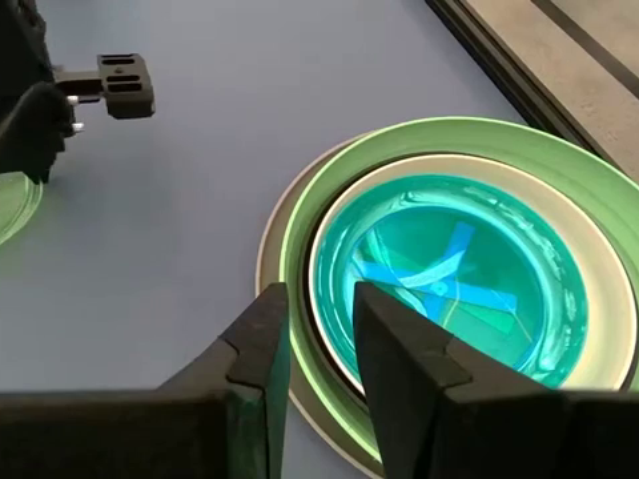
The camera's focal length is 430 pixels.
**Question:** Guess how far point 36,312 is from the lens. (Unit: cm) A rough figure will do.
**Answer:** 29

**Question:** Seen from the camera, which is farther off, point 293,310 or point 326,31?
**Answer:** point 326,31

**Question:** what is distance of point 4,296 to the camera
(Unit: cm) A rough figure will do.
**Answer:** 29

**Question:** Can you tell how far point 486,377 is from the camera in cm? A rough figure will do.
**Answer:** 6

**Question:** Depth reading at point 3,31 in cm? A rough figure will do.
**Answer:** 18

**Question:** What's the distance from my viewpoint to point 526,92 in cm? A rough figure will do.
**Answer:** 39

